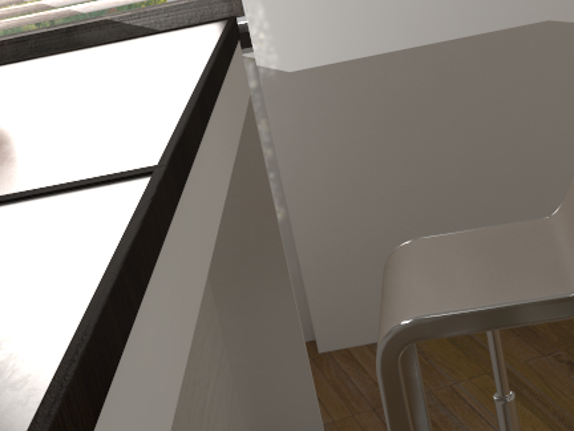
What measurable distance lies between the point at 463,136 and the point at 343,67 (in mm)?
412

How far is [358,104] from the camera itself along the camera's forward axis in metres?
3.45

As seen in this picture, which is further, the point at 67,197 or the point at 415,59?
the point at 415,59

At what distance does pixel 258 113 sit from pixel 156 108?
170 cm

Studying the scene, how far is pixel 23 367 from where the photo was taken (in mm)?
918

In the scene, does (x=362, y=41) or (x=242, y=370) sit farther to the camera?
(x=362, y=41)

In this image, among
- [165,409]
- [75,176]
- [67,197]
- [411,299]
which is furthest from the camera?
[411,299]

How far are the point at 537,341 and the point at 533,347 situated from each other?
5cm

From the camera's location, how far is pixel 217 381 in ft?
9.38

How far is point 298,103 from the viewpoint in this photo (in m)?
3.45

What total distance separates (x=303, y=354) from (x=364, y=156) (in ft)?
2.28

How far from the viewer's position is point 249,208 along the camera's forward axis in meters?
2.98

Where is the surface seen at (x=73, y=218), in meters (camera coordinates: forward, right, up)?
(1.32, -0.24, 0.00)

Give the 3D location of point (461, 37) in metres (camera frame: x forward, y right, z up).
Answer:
(3.39, 0.51, 0.51)

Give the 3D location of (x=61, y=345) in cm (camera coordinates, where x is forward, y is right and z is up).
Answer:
(95, -18, -10)

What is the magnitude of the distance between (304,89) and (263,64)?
141 millimetres

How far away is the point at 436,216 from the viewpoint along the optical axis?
3545 millimetres

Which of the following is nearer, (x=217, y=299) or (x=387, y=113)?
(x=217, y=299)

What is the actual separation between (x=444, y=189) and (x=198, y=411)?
4.22 feet

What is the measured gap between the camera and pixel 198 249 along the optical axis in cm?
161

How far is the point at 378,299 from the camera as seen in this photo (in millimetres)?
3626

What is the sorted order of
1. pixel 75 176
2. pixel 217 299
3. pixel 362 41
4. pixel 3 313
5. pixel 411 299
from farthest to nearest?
pixel 362 41 → pixel 217 299 → pixel 411 299 → pixel 75 176 → pixel 3 313

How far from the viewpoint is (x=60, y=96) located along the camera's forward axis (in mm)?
2215
